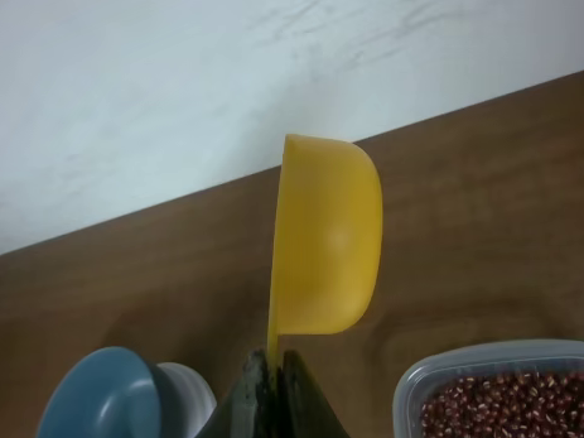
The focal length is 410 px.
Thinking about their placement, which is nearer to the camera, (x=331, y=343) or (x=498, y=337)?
(x=498, y=337)

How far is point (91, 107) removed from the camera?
477mm

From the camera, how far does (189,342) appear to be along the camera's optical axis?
1.646ft

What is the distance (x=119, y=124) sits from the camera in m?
0.502

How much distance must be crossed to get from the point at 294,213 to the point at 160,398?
338 millimetres

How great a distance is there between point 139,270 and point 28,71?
29.7 cm

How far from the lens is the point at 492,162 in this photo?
44.1 cm

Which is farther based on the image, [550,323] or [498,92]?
[498,92]

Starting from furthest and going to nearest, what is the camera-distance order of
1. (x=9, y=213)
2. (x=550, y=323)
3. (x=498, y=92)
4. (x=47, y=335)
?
(x=9, y=213) > (x=47, y=335) > (x=498, y=92) > (x=550, y=323)

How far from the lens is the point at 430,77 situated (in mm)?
450

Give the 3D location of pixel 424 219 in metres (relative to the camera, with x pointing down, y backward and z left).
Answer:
(0.000, -0.445, -0.142)

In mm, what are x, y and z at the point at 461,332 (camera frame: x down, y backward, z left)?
(104, -378, -154)

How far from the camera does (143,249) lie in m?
0.619

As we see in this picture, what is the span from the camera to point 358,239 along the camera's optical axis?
10.1 cm

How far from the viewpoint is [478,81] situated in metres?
0.456

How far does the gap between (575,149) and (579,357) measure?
0.227 meters

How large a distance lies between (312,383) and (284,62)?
40.5 cm

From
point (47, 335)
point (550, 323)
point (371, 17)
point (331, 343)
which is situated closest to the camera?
point (550, 323)

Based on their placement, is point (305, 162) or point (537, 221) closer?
point (305, 162)

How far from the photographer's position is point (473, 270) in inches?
15.67

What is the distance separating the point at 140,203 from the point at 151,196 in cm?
3.2

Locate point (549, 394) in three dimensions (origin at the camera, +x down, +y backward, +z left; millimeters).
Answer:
(125, -295, -183)

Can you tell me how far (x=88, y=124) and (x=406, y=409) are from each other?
1.542 ft
